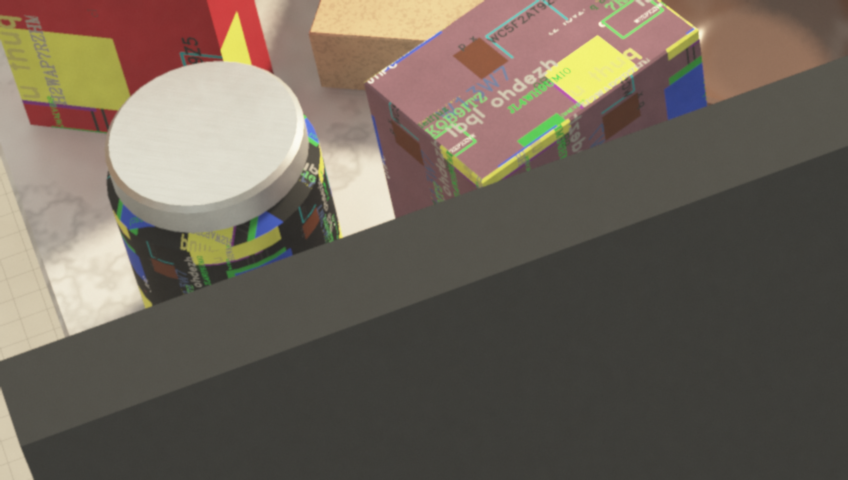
<question>distance from the spot at pixel (119, 219) to the jar @ (214, 178)?</question>
<answer>~4.5 centimeters</answer>
<question>Any idea how far the spot at pixel (391, 98) is from the spot at pixel (560, 117)?</question>
<answer>~6.0 centimeters</answer>
<question>How far back from the lens is the spot at pixel (560, 117)?</question>
<answer>~109.4 centimeters</answer>
<question>Which of the spot at pixel (564, 250) and the jar @ (214, 178) is at the greater distance from the camera?</question>
<answer>the jar @ (214, 178)</answer>
<question>what is distance of the spot at pixel (112, 162) to the camera</question>
<answer>~119.1 centimeters</answer>
<question>Give the depth of the spot at pixel (242, 152) relative to the camera.</question>
<answer>~118.5 centimeters</answer>
